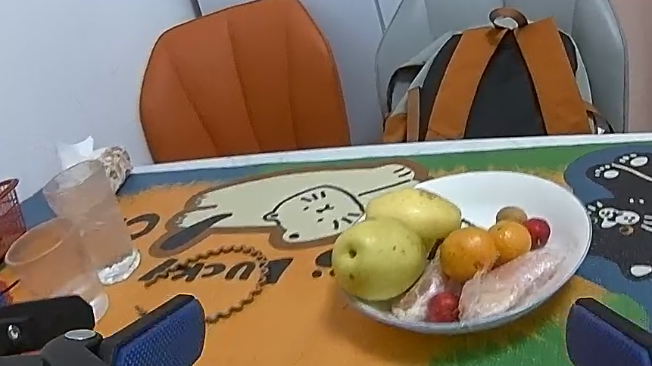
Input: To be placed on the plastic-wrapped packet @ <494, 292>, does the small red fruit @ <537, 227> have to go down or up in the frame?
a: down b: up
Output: a
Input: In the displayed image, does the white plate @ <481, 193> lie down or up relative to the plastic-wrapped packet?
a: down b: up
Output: b
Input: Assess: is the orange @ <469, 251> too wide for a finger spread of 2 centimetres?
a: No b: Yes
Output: b
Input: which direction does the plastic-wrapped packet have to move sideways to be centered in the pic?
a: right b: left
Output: b
